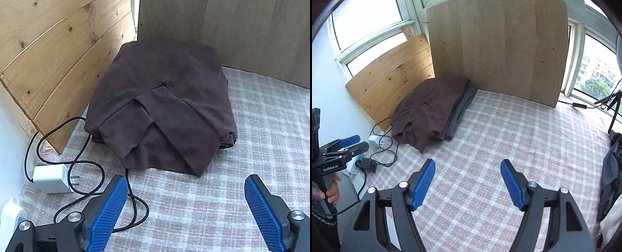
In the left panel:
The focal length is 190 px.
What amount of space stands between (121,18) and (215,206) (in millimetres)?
530

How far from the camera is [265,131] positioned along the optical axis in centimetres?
34.0

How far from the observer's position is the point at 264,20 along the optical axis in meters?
0.395

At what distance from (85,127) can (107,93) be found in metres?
0.075

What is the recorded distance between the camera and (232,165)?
29.3 centimetres

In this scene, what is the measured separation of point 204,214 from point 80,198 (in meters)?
0.184

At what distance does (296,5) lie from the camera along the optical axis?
33.4 centimetres

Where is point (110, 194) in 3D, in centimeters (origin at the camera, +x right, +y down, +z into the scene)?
(-2.5, 3.6, 9.6)

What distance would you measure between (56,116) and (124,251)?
253 mm

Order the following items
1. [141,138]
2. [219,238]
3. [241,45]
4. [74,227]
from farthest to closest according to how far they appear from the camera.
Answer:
[241,45] > [141,138] > [219,238] > [74,227]

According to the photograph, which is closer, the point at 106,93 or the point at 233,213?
the point at 233,213

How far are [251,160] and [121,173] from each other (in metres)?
0.218

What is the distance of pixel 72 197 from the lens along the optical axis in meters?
0.267

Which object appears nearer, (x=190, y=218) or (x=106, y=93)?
(x=190, y=218)

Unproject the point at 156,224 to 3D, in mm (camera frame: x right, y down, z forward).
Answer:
(-2, 134, 240)

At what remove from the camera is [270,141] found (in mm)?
324

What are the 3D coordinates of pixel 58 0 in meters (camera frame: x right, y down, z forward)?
(-0.189, -0.226, 0.269)

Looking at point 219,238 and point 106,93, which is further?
point 106,93

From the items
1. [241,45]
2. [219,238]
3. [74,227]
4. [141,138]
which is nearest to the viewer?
[74,227]

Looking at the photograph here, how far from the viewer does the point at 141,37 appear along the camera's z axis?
52.3 cm

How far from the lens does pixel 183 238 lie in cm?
22.6

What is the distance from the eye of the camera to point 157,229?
23.6 centimetres

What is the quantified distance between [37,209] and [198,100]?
34.2cm
